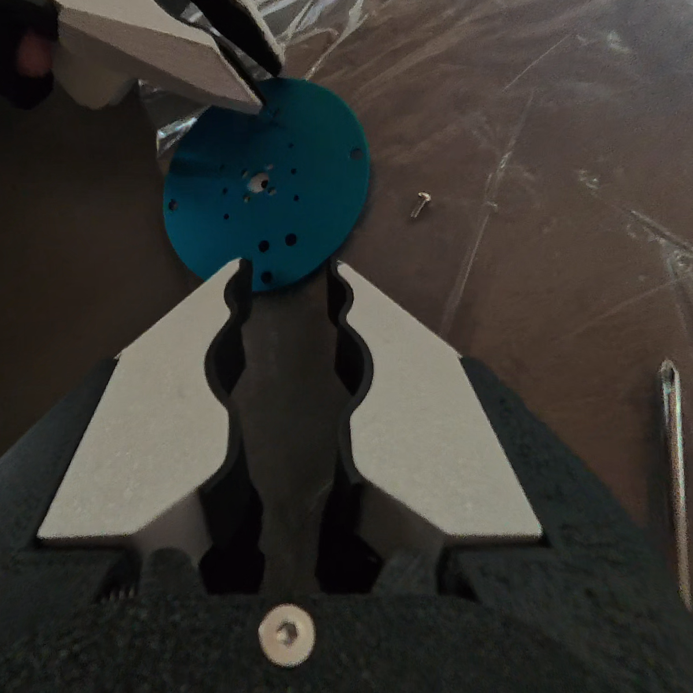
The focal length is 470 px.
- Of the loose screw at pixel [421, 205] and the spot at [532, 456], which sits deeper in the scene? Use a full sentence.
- Of the loose screw at pixel [421, 205] and the spot at [532, 456], the one farther from the camera is the loose screw at pixel [421, 205].
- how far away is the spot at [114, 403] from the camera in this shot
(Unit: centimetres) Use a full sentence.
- The camera is separated from the spot at [114, 403] by 8.1 cm.
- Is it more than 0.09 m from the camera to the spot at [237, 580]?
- Yes
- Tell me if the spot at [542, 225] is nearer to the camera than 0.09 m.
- No
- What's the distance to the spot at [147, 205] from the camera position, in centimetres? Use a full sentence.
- The spot at [147, 205] sits 17.7 cm from the camera.
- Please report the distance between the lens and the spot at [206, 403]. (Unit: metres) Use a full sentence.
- Along the camera's viewing axis, the spot at [206, 403] is 0.082 m out.
